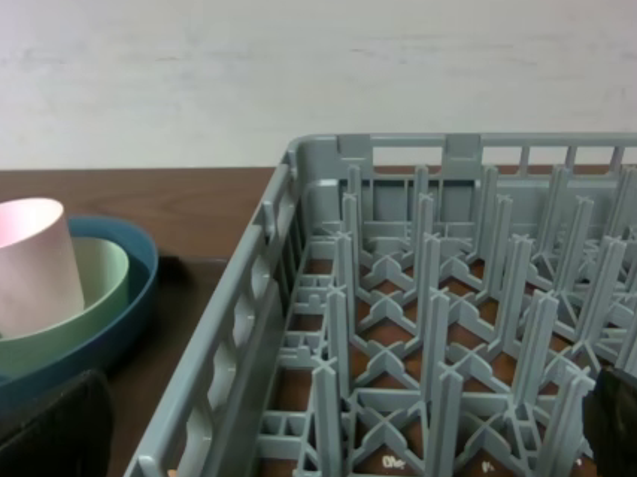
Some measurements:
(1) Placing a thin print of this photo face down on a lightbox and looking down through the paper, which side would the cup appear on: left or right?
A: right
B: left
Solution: A
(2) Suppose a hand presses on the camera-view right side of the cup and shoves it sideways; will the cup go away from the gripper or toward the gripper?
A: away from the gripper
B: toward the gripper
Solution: A
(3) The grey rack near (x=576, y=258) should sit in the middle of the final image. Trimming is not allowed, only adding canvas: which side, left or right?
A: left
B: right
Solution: B
